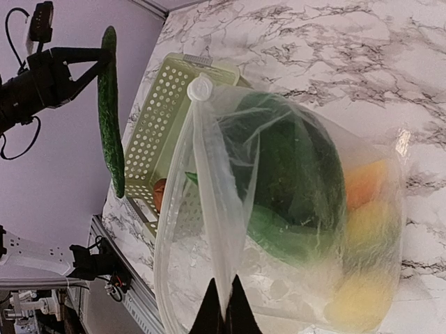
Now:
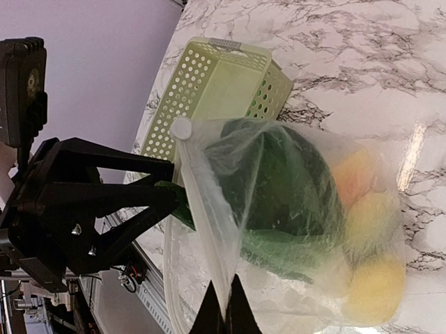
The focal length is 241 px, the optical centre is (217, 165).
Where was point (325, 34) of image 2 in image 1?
[296, 47]
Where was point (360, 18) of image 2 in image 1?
[331, 30]
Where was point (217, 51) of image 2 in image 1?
[192, 67]
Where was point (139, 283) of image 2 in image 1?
[124, 292]
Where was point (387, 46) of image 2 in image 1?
[357, 58]
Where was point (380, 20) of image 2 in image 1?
[351, 32]
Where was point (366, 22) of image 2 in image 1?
[337, 34]
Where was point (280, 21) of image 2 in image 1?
[254, 36]
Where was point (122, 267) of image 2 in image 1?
[108, 277]
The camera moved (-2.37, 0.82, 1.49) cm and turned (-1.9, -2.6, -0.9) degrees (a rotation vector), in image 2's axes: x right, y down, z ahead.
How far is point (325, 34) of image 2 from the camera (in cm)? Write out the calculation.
Match in image 1: (296, 47)
Lens distortion: too large to triangulate
Depth by eye ≈ 31.2 cm
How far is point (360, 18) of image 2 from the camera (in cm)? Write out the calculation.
Match in image 1: (331, 30)
Lens distortion: too large to triangulate
Depth by eye ≈ 27.0 cm
